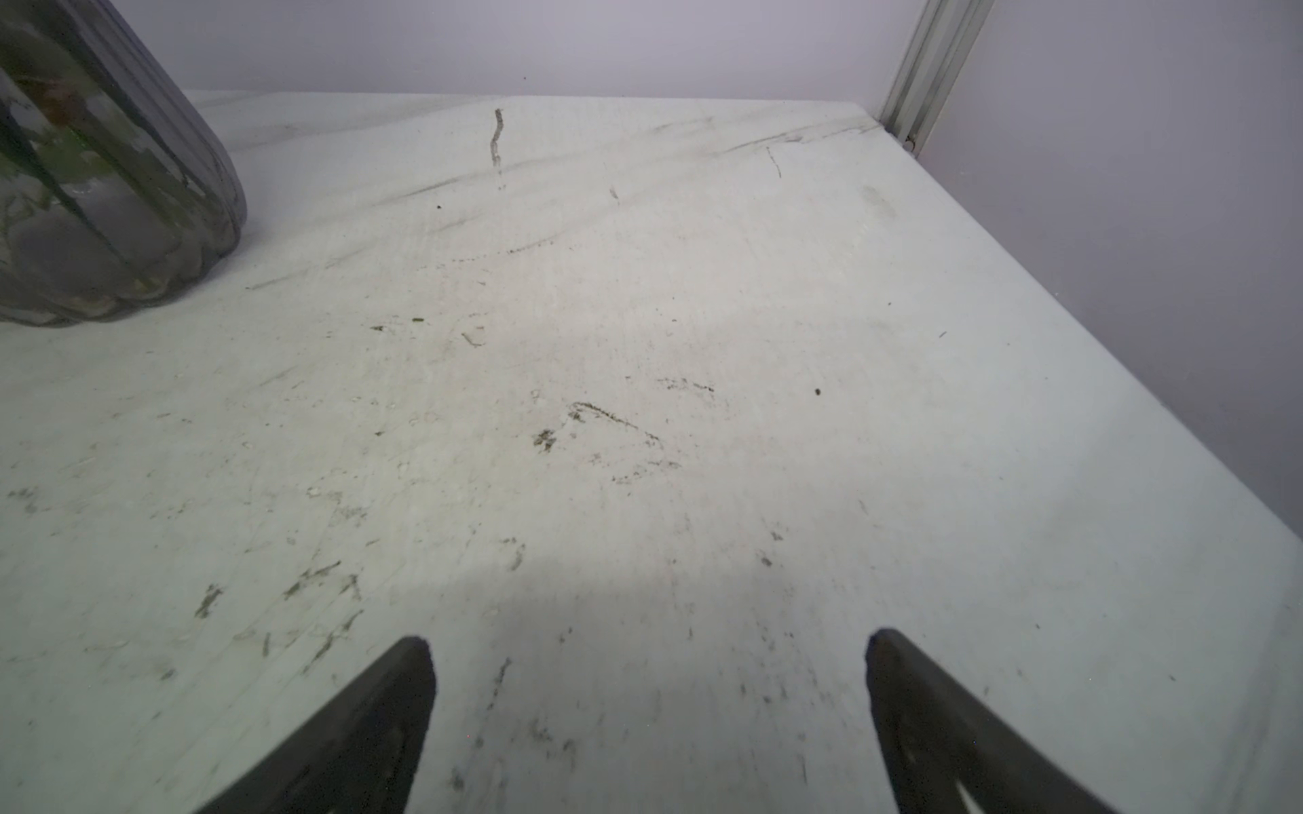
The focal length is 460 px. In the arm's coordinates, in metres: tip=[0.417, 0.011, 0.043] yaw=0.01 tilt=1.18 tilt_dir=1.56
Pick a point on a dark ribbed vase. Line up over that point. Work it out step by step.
Dark ribbed vase: pixel (106, 178)
Going straight down, the gripper lands at: (631, 687)
Offset right in the image ≈ -0.178 m
Offset up in the image ≈ 0.127 m
Image right, in the arm's axes = (cos(yaw), sin(yaw)) = (cos(0.01), sin(0.01)) = (1.000, 0.010)
Image up, in the arm's axes = (-sin(yaw), cos(yaw)) = (-0.010, 1.000)
Move = offset right * image right + offset up * image up = -0.178 * (1.000, 0.010) + 0.127 * (-0.010, 1.000) = (-0.179, 0.125) m
New position = tip + move = (0.417, 0.011) + (-0.179, 0.125) = (0.238, 0.136) m
Distance to move = sqrt((-0.179)^2 + 0.125^2) = 0.218 m
Lined up before the move (within 0.02 m)? 0.218 >= 0.02, so no
